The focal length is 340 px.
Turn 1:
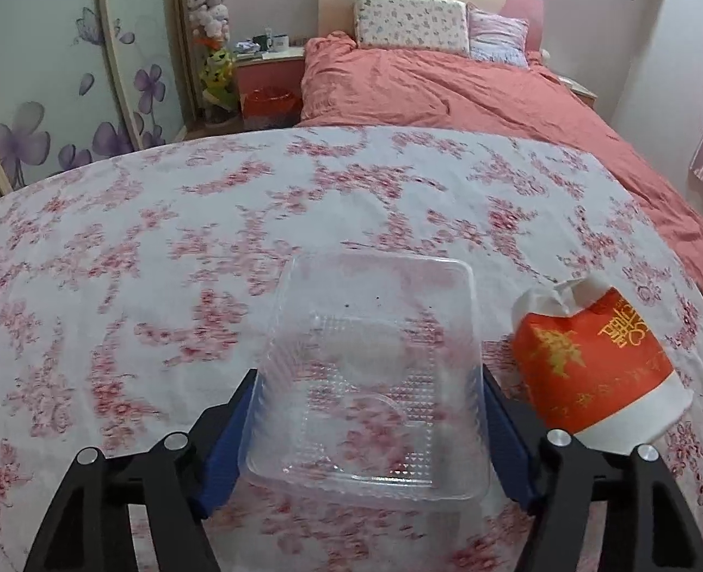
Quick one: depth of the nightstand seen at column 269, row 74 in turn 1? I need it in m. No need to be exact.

Approx. 1.57 m.

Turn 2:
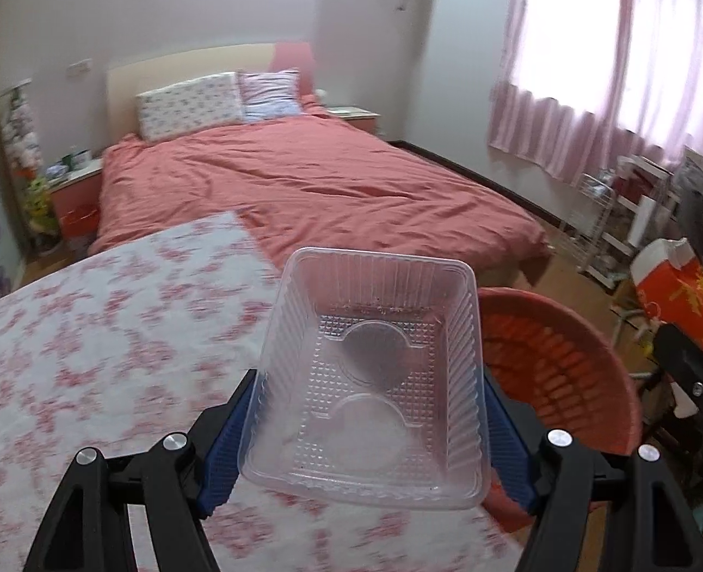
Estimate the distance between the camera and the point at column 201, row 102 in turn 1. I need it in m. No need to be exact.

Approx. 1.85 m.

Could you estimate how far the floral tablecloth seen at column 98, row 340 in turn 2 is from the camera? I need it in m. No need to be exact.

Approx. 0.27 m.

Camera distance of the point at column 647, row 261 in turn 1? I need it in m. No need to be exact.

Approx. 0.19 m.

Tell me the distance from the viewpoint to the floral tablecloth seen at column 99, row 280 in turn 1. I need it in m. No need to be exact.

Approx. 0.17 m.

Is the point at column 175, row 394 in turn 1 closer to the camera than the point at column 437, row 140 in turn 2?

Yes.

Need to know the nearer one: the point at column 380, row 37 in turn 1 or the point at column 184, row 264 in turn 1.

The point at column 184, row 264 in turn 1.

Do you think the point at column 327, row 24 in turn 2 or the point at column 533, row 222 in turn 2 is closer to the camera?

The point at column 533, row 222 in turn 2.

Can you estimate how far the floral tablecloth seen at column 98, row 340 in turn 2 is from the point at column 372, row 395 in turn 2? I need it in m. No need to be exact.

Approx. 0.31 m.

